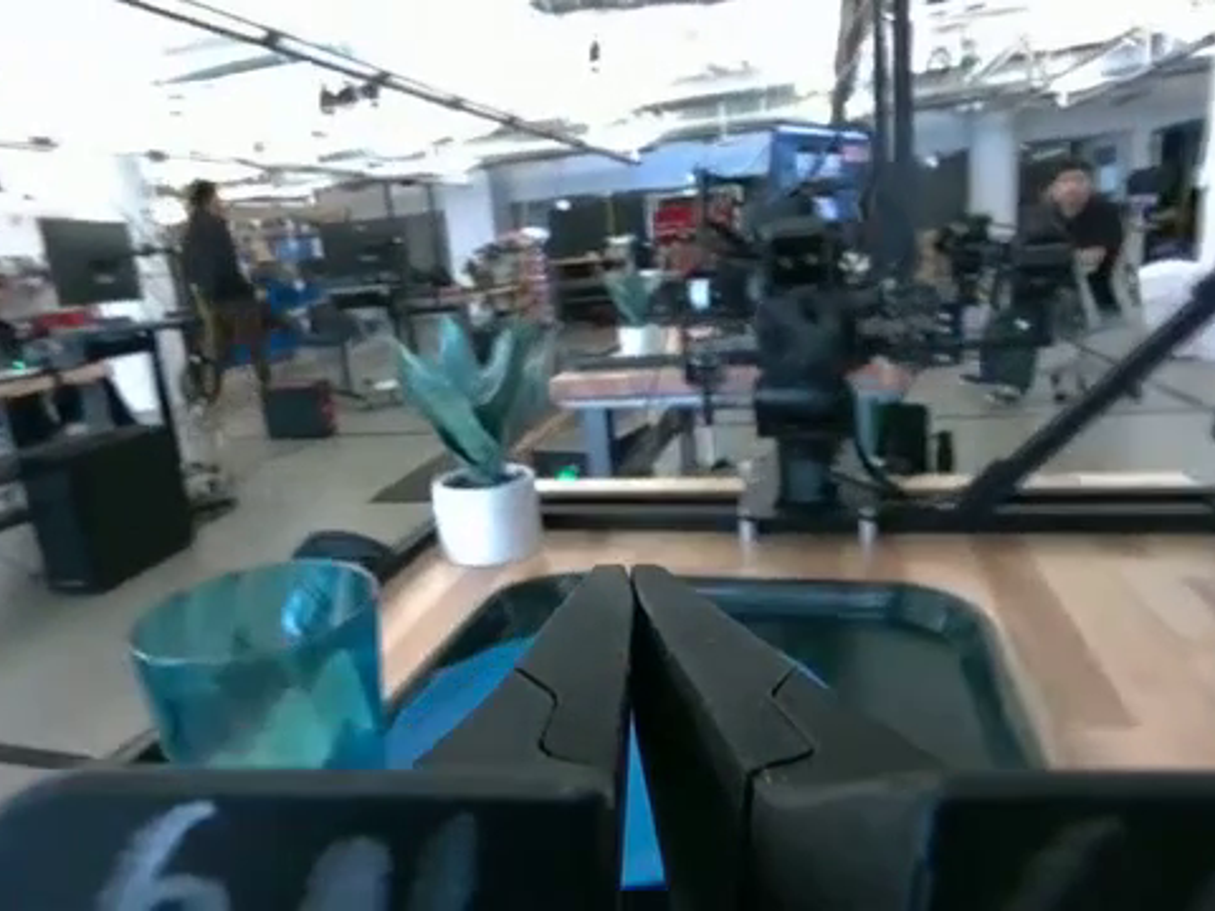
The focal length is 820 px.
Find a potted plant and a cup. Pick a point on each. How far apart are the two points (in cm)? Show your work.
Potted plant: pixel (479, 401), depth ≈ 74.3 cm
Cup: pixel (287, 704), depth ≈ 28.8 cm
Gap in the image plane ≈ 14.4 cm
Depth gap = 74.3 - 28.8 = 45.5 cm
Total distance = sqrt(gap in the image plane^2 + depth gap^2) = sqrt(14.4^2 + 45.5^2) = 47.7 cm
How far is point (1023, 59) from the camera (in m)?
4.49
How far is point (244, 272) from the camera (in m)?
5.52
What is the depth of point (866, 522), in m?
0.75
